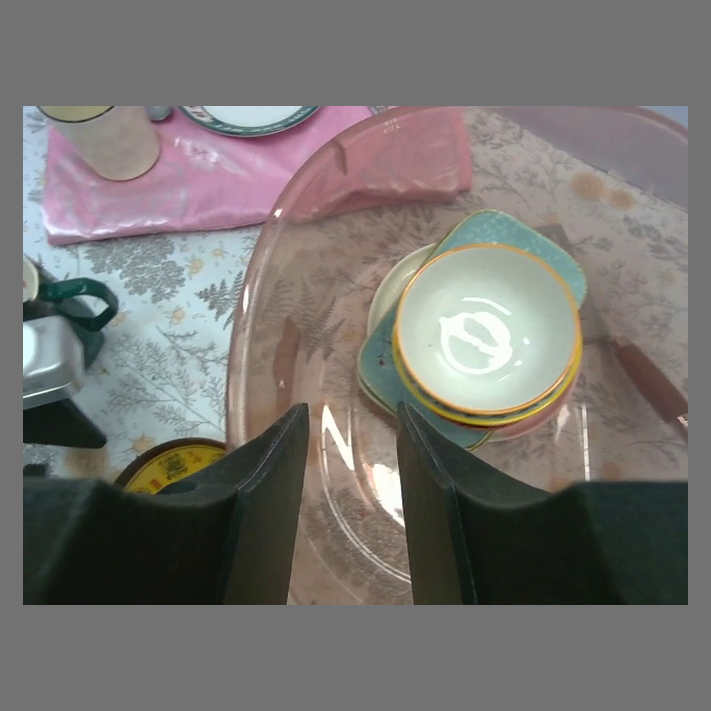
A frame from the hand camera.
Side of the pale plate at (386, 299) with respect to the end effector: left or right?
right
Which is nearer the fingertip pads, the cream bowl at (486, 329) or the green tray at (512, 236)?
cream bowl
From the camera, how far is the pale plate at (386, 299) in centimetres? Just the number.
41.1
